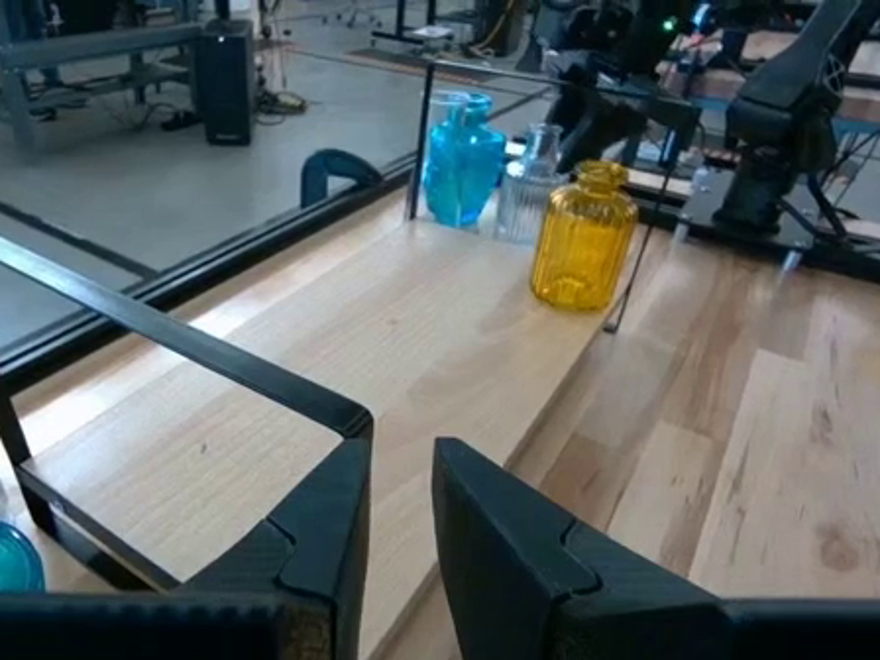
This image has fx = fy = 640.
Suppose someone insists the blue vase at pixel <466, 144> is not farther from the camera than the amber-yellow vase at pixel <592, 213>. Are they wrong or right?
wrong

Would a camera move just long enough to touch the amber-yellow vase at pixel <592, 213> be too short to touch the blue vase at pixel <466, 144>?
yes

